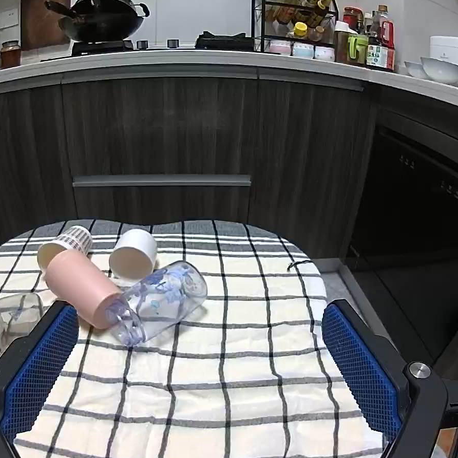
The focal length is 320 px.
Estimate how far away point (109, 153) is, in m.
0.959
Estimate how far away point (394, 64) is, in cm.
86.6
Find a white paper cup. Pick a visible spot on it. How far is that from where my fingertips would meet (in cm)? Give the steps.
Where the fingertips would meet: pixel (202, 302), depth: about 12.9 cm
White paper cup: pixel (133, 258), depth: about 44.8 cm
Ahead = object depth - fingertip depth = 44.8 - 12.9 = 31.9 cm
Right of the fingertips: about -9.6 cm
Down from the fingertips: about 2.4 cm
Total distance = sqrt(ahead^2 + right^2 + down^2) = sqrt(31.9^2 + (-9.6)^2 + 2.4^2) = 33.4 cm
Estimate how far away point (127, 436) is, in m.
0.251
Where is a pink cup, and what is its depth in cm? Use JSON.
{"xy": [73, 279], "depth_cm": 38.2}
